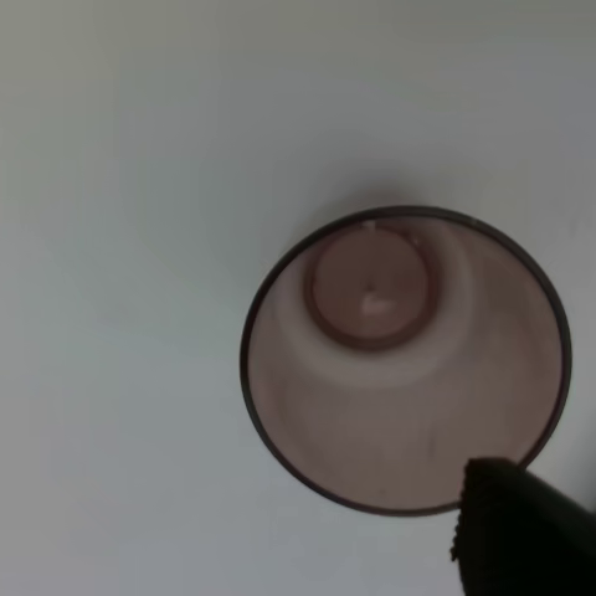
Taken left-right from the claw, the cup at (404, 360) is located seven centimetres right.
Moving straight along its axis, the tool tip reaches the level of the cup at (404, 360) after thirteen centimetres.
